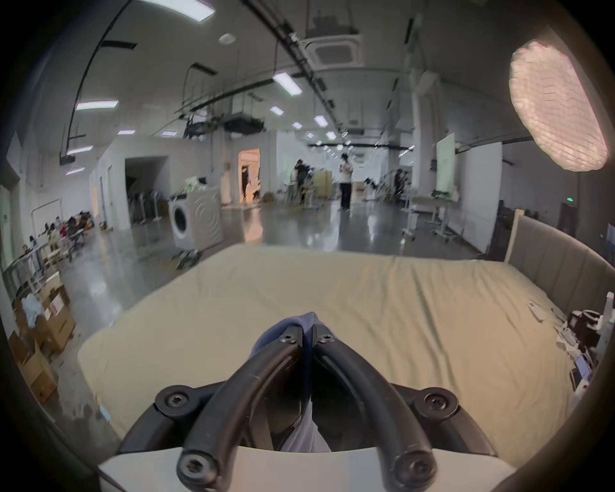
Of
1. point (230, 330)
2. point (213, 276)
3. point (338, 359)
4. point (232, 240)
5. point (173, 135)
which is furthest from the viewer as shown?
point (173, 135)

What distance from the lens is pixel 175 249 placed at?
7.745 ft

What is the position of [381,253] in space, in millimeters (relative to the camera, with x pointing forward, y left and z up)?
(2260, -963, -93)

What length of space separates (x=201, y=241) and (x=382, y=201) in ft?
19.851

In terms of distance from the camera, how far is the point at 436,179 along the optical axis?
4.435m

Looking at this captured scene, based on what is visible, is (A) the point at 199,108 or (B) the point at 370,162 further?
(B) the point at 370,162

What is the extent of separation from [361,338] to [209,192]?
8.253ft

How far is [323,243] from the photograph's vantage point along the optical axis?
2653 millimetres

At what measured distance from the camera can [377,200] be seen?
6.297m

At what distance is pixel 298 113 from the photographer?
19.531ft

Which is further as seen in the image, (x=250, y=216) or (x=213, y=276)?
(x=250, y=216)

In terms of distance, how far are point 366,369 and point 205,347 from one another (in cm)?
51.6

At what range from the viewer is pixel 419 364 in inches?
13.28

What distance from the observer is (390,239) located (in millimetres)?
2818

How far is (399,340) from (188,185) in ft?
8.595

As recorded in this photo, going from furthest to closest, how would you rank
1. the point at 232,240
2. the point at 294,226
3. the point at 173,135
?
the point at 173,135 → the point at 294,226 → the point at 232,240

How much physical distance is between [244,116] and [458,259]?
7.110 metres

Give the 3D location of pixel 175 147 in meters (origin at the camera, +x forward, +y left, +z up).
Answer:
(4.808, 4.791, 3.574)

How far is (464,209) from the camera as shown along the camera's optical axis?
2636 mm

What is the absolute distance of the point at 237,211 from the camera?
547.1 cm

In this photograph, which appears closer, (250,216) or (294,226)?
(294,226)

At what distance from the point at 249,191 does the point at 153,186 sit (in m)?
3.981

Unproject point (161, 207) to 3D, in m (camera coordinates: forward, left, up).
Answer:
(5.038, 5.170, 1.385)
